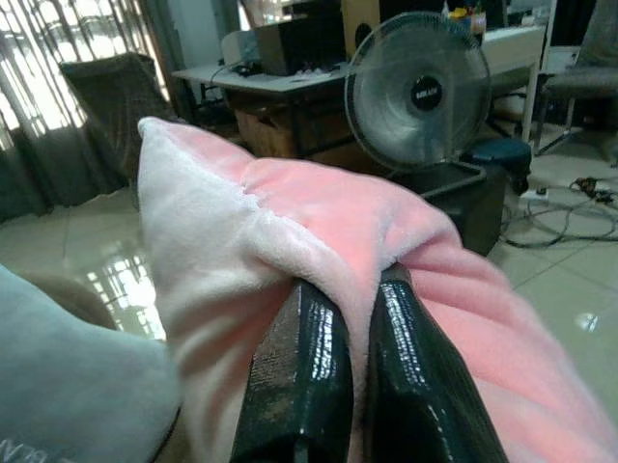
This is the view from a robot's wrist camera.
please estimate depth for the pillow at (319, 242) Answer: 0.081 meters
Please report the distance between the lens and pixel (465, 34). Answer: 1.064 meters
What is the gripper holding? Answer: A pink plush pillow
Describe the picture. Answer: A gripper with dark fingers pinches a soft pink pillow in a room with a fan, a white desk, chairs, curtains and cables on a shiny tiled floor.
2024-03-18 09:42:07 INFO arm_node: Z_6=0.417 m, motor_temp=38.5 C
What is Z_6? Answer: Z_6 is 0.417 m.
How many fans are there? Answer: One fan
